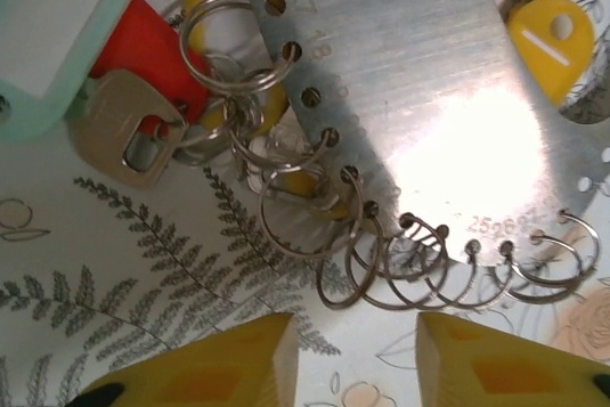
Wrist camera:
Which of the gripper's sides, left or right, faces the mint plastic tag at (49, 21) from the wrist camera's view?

left

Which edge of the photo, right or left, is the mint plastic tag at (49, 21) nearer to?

left

